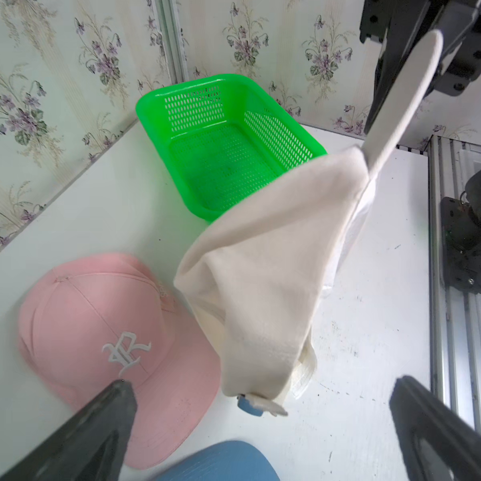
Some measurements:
Wedging a spacer between the pink cap seen at (x=105, y=328) and the blue cap seen at (x=227, y=461), should it be placed just right or left of the blue cap seen at (x=227, y=461) in the image? left
Moving the pink cap seen at (x=105, y=328) which way, right or left, would make it less off-centre in the picture? right
